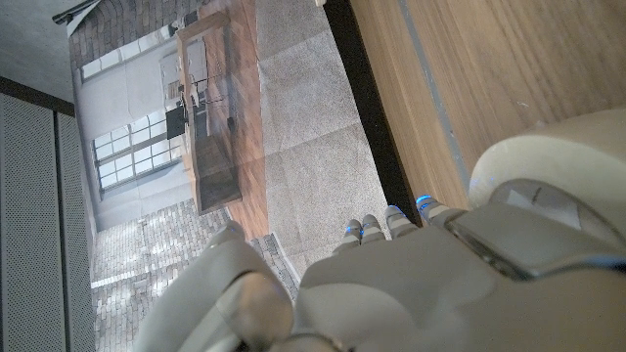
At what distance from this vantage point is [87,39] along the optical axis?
683 millimetres

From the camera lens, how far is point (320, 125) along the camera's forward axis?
0.49m

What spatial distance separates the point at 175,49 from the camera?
1.990 feet

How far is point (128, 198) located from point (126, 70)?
0.35m

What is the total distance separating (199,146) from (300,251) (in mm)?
353

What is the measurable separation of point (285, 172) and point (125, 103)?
0.52m

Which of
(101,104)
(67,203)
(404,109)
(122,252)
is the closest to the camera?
(404,109)

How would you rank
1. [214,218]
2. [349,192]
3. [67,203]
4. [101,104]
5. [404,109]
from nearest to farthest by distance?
1. [404,109]
2. [349,192]
3. [214,218]
4. [101,104]
5. [67,203]

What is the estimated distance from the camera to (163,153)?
56.6 centimetres

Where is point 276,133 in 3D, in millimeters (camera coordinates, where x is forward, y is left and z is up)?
(507, 88, 115)

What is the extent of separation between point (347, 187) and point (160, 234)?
18.53 inches

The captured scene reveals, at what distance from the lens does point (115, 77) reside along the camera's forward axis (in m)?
0.64

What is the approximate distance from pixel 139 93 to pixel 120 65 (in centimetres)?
12.2

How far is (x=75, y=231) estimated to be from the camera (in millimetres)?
1035

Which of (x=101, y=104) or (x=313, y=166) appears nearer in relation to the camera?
(x=313, y=166)

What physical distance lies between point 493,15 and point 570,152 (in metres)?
0.12

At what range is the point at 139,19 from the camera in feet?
2.14

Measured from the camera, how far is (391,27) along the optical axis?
1.089 feet

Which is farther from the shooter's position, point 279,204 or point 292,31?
point 292,31

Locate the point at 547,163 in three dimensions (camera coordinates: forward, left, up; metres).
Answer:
(0.086, -0.092, 0.008)

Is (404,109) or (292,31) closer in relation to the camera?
(404,109)

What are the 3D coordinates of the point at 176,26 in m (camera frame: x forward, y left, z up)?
(0.618, 0.392, 0.419)

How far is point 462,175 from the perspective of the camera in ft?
0.80
